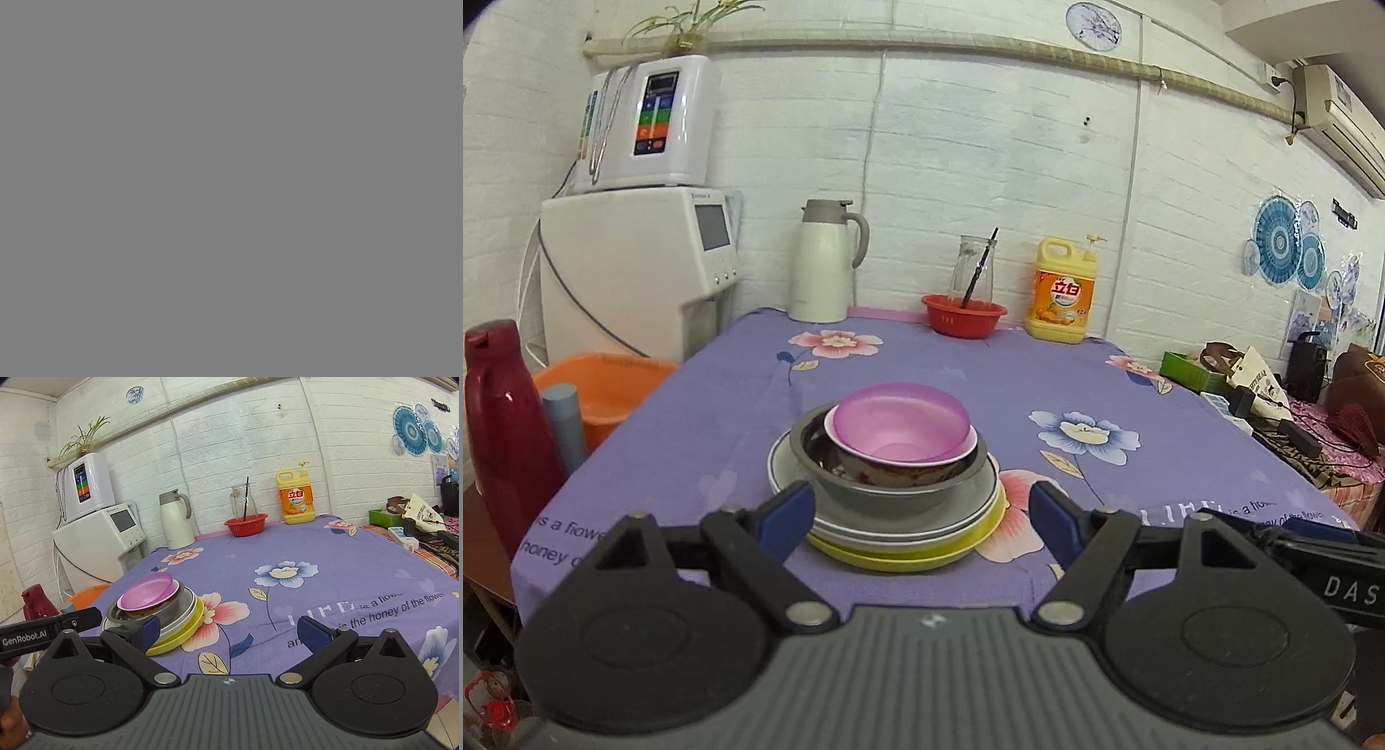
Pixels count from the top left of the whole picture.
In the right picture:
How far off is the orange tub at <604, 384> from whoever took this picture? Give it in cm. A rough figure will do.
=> It's 69 cm away.
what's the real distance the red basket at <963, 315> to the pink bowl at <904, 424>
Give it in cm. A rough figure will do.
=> roughly 53 cm
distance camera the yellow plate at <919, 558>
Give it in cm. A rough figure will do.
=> 26 cm or so.
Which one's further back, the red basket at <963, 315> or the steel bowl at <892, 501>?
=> The red basket is the more distant one.
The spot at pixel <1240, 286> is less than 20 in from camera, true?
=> no
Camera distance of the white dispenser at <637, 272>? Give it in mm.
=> 653 mm.
